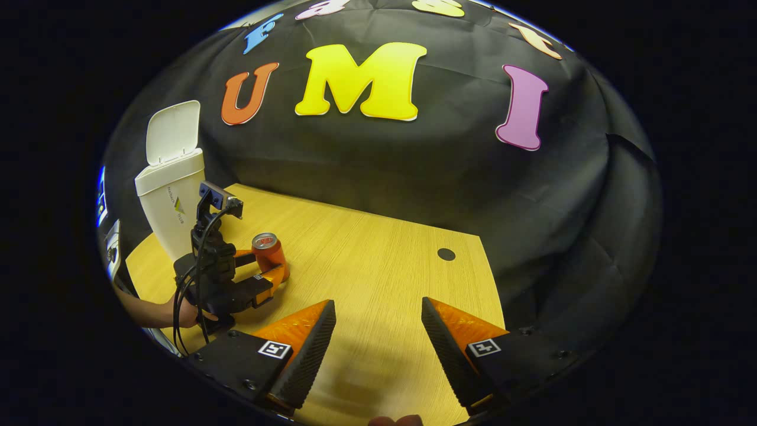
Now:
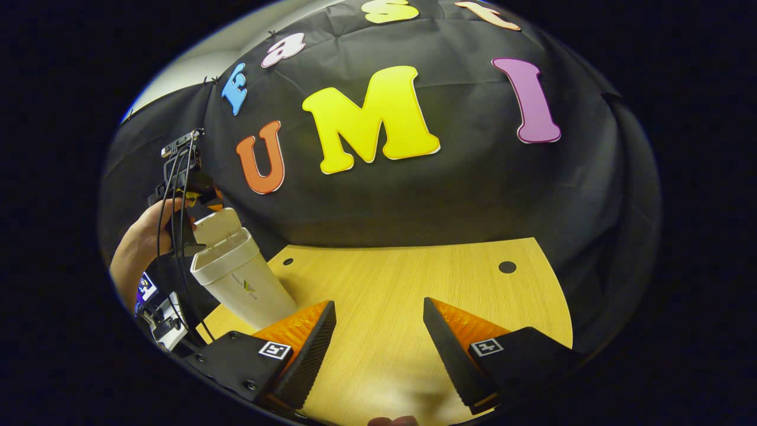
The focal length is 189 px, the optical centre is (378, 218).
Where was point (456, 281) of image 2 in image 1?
[388, 251]
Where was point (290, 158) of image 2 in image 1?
[271, 96]
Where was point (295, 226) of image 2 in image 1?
[249, 164]
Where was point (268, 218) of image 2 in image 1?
[226, 149]
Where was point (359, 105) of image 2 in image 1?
[358, 63]
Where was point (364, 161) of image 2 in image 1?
[339, 110]
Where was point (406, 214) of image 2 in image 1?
[359, 173]
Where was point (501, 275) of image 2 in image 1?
[438, 260]
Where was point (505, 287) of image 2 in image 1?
[440, 272]
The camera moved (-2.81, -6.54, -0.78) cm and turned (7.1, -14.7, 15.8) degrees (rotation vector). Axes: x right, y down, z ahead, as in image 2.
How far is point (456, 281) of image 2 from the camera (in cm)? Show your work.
Same point in image 1: (388, 251)
Lens distortion: too large to triangulate
Estimated depth ~ 44.7 cm
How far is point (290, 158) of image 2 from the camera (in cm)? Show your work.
Same point in image 1: (271, 96)
Lens distortion: too large to triangulate
Estimated depth ~ 56.2 cm
